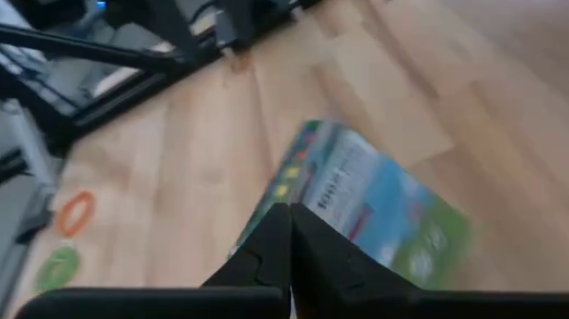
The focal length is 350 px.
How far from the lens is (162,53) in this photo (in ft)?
1.64

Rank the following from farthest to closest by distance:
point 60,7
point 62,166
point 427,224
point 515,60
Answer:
point 62,166
point 515,60
point 60,7
point 427,224

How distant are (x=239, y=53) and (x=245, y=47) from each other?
1.4 centimetres

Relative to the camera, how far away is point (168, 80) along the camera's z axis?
1.686ft

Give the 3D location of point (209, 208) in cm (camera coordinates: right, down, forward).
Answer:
(-6.9, 4.5, 32.2)

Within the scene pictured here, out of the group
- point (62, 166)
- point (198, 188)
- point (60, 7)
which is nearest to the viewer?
point (60, 7)

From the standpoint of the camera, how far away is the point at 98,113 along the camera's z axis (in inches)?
21.28

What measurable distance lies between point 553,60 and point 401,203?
7.78 inches

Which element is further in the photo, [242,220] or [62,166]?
[62,166]

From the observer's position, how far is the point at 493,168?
0.23 m

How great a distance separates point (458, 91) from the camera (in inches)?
11.01

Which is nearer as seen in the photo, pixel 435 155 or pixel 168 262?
pixel 435 155

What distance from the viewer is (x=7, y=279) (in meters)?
0.40

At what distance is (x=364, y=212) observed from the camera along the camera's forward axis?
14.3 centimetres

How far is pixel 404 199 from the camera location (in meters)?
0.15

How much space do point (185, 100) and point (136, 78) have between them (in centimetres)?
13.6

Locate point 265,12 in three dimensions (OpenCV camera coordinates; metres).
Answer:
(-0.026, -0.198, 0.473)

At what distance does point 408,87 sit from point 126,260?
300 mm

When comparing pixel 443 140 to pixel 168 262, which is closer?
pixel 443 140

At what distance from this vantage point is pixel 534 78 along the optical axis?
25.8cm

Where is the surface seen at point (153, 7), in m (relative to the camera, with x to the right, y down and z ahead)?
(-0.061, -0.071, 0.159)

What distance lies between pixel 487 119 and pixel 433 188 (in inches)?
2.58

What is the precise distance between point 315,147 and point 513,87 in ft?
0.65
